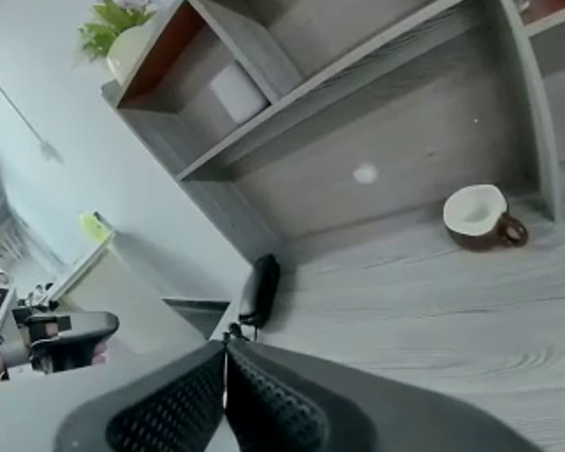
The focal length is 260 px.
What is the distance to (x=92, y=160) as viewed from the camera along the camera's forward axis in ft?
3.28

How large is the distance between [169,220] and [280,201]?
608 millimetres

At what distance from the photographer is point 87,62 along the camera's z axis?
41.1 cm

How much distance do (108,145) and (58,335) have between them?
909 mm

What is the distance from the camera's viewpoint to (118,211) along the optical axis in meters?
1.22

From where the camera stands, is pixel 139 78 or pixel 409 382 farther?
pixel 139 78

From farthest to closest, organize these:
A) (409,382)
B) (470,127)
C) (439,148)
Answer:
1. (439,148)
2. (470,127)
3. (409,382)

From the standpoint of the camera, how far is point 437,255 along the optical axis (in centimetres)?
43.3

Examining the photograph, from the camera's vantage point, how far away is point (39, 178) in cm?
145.1

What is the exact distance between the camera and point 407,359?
13.20 inches

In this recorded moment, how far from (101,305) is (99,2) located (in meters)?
1.15

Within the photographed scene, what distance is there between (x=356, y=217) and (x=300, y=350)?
1.086ft

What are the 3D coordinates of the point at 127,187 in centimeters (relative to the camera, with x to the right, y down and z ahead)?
(-67.0, -16.8, 102.5)

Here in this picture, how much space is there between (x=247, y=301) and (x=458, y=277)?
38.8 centimetres

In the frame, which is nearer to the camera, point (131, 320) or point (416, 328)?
point (416, 328)

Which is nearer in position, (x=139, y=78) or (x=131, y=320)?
(x=139, y=78)

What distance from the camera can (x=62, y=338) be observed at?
0.704ft

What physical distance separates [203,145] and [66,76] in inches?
26.86

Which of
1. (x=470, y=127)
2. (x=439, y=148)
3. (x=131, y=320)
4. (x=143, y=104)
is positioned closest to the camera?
(x=470, y=127)

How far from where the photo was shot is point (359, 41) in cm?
37.6

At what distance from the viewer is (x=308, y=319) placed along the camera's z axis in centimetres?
49.4

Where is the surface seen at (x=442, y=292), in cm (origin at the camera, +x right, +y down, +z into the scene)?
(24.1, 10.0, 37.7)

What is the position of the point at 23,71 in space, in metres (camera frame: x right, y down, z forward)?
(-1.141, -0.711, 0.743)
